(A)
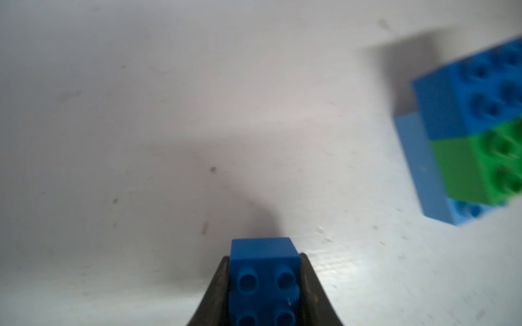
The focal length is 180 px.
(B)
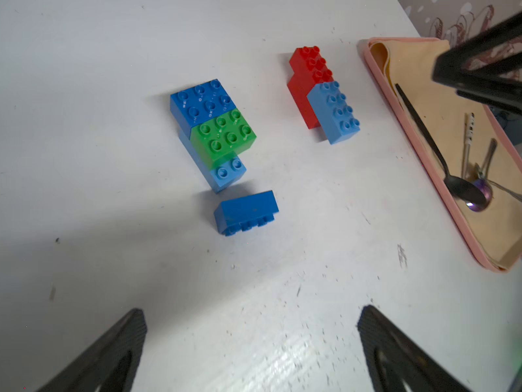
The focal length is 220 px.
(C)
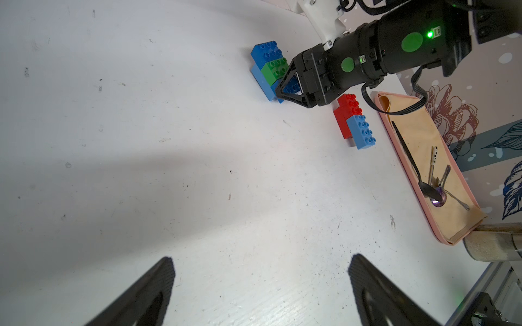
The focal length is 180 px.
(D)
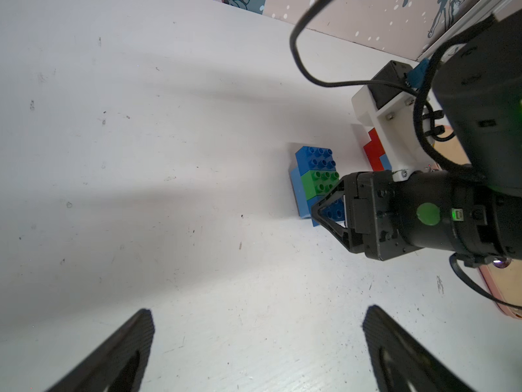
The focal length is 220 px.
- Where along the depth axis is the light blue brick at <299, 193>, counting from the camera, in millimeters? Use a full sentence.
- The depth at the light blue brick at <299, 193> is 294 millimeters.
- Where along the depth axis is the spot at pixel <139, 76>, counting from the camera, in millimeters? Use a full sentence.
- Along the camera's viewing axis, the spot at pixel <139, 76> is 277 millimeters out.
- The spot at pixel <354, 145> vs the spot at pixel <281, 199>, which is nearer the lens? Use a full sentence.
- Between the spot at pixel <354, 145> and the spot at pixel <281, 199>, the one that comes first in depth is the spot at pixel <281, 199>.
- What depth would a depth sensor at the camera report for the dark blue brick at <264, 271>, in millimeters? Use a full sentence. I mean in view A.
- The dark blue brick at <264, 271> is at a depth of 79 millimeters.
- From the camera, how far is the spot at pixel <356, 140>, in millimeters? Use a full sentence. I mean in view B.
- The spot at pixel <356, 140> has a depth from the camera of 304 millimeters.
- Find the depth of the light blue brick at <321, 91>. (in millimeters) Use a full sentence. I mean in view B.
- The depth of the light blue brick at <321, 91> is 246 millimeters.
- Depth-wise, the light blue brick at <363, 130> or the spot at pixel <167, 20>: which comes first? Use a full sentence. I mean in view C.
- Of the two, the light blue brick at <363, 130> and the spot at pixel <167, 20>, the one nearest the camera is the spot at pixel <167, 20>.
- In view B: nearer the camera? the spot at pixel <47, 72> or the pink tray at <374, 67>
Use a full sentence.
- Comparing the spot at pixel <47, 72> and the pink tray at <374, 67>, the smaller distance from the camera belongs to the spot at pixel <47, 72>.
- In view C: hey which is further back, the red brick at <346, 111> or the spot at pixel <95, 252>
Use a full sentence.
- In terms of distance to the camera, between the red brick at <346, 111> and the spot at pixel <95, 252> the larger belongs to the red brick at <346, 111>.
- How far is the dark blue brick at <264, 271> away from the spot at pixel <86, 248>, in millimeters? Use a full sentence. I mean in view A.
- The actual distance between the dark blue brick at <264, 271> and the spot at pixel <86, 248> is close to 103 millimeters.
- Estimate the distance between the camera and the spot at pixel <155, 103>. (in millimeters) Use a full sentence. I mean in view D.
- Relative to the camera, the spot at pixel <155, 103> sits at a depth of 272 millimeters.
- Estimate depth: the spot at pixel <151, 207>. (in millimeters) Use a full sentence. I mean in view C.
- Looking through the camera, the spot at pixel <151, 207> is about 201 millimeters away.
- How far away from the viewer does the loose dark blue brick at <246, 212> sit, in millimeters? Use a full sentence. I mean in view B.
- Relative to the camera, the loose dark blue brick at <246, 212> sits at a depth of 178 millimeters.
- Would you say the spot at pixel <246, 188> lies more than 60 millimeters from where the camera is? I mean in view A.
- yes
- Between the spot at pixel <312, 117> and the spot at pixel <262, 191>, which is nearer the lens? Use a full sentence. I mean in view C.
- When the spot at pixel <262, 191> and the spot at pixel <312, 117> are compared by distance to the camera, the closer is the spot at pixel <262, 191>.
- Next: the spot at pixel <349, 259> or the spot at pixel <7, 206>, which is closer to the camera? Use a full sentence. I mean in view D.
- Comparing the spot at pixel <349, 259> with the spot at pixel <7, 206>, the nearer to the camera is the spot at pixel <7, 206>.
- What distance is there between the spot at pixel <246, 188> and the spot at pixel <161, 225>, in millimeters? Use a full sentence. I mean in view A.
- The actual distance between the spot at pixel <246, 188> and the spot at pixel <161, 225> is close to 54 millimeters.
